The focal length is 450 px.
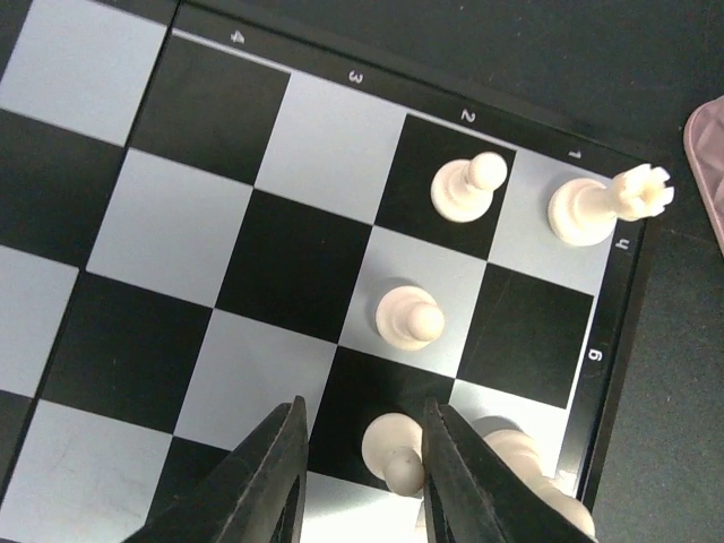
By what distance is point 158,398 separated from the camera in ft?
0.345

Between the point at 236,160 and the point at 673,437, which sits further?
the point at 673,437

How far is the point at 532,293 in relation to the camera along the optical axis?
0.117 meters

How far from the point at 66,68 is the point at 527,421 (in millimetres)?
146

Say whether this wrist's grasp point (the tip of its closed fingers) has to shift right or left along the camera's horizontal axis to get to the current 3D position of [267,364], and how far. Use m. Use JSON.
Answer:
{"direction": "left", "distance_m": 0.024}

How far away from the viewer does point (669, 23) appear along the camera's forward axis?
0.475 ft

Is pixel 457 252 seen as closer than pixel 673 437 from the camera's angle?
Yes

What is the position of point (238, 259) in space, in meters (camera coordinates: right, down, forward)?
(-0.031, -0.004, 0.109)

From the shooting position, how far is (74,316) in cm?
10.4

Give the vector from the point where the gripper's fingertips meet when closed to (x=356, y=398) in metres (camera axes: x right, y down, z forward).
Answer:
(-0.002, -0.002, 0.015)

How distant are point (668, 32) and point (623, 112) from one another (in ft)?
0.107

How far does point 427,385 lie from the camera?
0.113 meters

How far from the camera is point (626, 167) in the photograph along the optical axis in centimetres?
12.3

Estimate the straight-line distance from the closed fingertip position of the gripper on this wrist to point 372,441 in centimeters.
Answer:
1.4

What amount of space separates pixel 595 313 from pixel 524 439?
39 millimetres

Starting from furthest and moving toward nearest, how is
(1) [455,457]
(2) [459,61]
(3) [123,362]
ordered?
1. (2) [459,61]
2. (3) [123,362]
3. (1) [455,457]

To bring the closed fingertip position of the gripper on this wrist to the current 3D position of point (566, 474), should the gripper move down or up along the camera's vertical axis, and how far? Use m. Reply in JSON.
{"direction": "down", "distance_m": 0.020}

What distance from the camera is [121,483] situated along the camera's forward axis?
0.339ft

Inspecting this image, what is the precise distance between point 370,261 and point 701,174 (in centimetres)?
11.4

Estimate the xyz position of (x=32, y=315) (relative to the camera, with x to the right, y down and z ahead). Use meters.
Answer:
(-0.078, 0.010, 0.103)

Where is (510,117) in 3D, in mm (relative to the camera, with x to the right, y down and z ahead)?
(40, -43, 120)

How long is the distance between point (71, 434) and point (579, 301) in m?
0.131

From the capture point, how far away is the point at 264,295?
10.9 centimetres

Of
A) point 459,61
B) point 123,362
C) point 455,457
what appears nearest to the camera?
point 455,457

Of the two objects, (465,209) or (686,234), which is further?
(686,234)

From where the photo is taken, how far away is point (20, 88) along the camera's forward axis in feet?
0.348

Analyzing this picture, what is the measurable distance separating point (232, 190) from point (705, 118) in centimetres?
14.4
